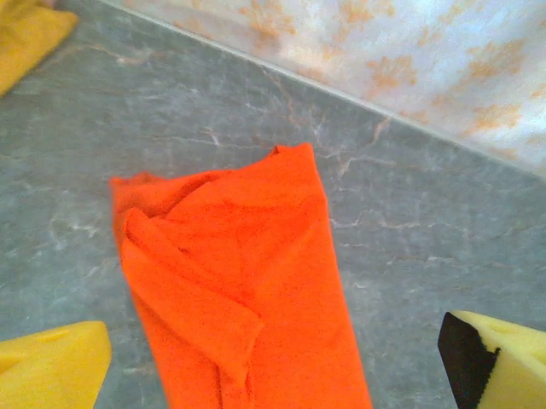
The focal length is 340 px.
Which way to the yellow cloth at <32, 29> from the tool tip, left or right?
Confirmed: left.

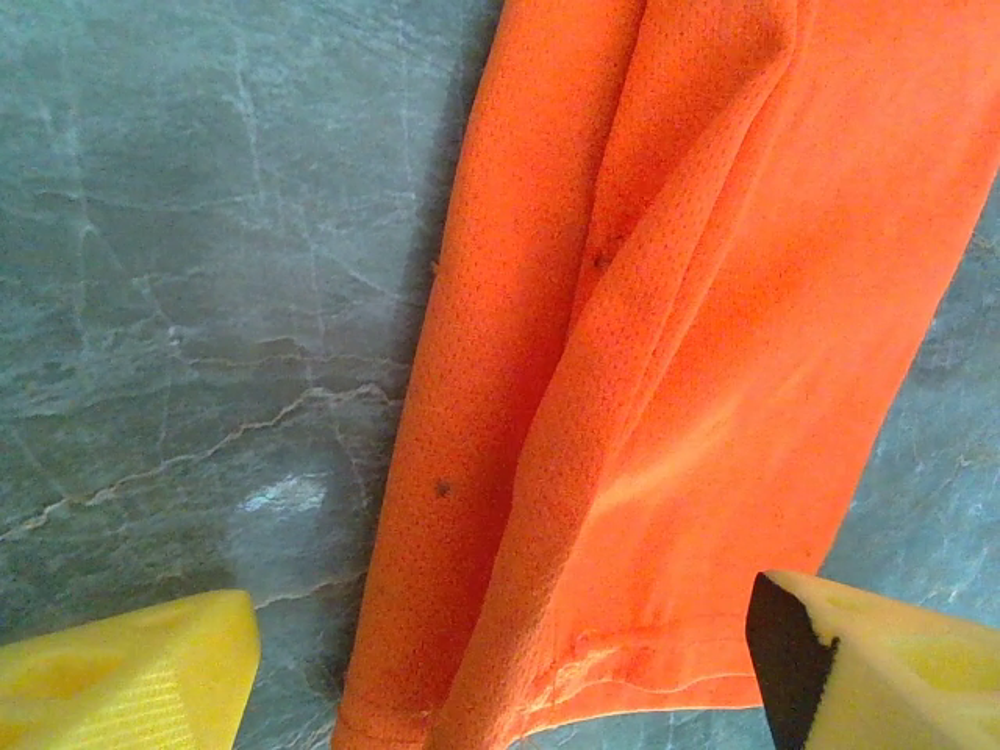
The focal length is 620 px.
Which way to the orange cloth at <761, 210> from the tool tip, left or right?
Confirmed: right.

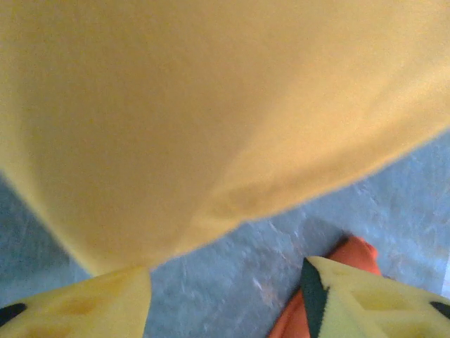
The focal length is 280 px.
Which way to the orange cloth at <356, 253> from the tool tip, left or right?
Confirmed: right.

